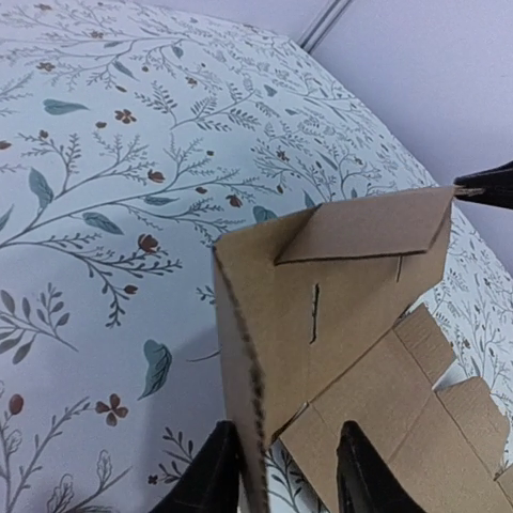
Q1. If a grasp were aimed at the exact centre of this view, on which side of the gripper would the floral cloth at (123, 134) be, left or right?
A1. left

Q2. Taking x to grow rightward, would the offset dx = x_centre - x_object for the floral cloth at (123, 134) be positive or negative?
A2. positive

